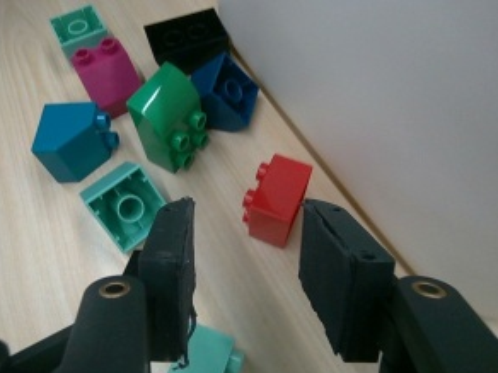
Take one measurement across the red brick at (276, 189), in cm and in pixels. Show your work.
Actual span ≈ 4.3 cm
Opposite edges: (258, 239), (289, 156)
Span in pixels = √((289 - 258)² + (239 - 156)²) = 89 px
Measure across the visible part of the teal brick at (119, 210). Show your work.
Actual span ≈ 3.2 cm
Opposite edges: (100, 225), (153, 185)
Span in pixels = √((153 - 100)² + (225 - 185)²) = 66 px
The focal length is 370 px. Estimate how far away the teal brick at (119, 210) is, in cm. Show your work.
Distance from the camera = focal length · actual span / span in pixels = 370 · 3.2 / 66 = 17.9 cm
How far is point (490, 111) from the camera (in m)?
0.10
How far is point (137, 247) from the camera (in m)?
0.19
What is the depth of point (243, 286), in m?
0.18
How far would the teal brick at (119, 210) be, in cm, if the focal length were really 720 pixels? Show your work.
Distance from the camera = focal length · actual span / span in pixels = 720 · 3.2 / 66 = 34.9 cm
